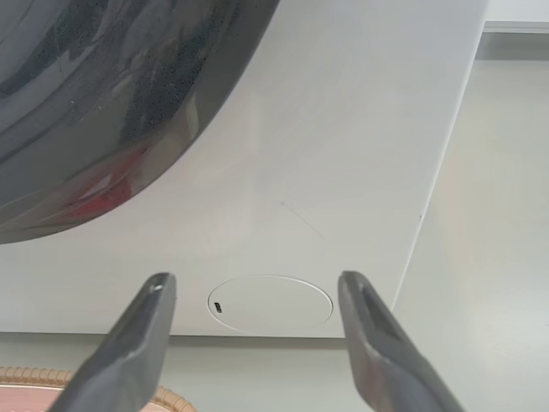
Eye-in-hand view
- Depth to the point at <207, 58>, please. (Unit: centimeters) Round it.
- 18 cm
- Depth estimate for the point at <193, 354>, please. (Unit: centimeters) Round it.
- 45 cm
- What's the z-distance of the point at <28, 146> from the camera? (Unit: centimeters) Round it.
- 22 cm
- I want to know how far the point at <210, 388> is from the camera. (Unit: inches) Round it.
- 16 in
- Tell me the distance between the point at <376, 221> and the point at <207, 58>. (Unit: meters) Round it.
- 0.17 m
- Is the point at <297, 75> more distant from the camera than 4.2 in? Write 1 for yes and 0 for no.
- 1
